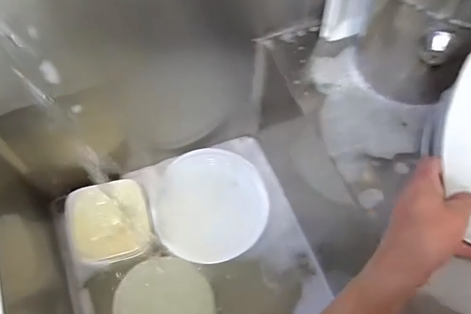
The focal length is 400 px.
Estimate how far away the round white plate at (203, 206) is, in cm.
78.9
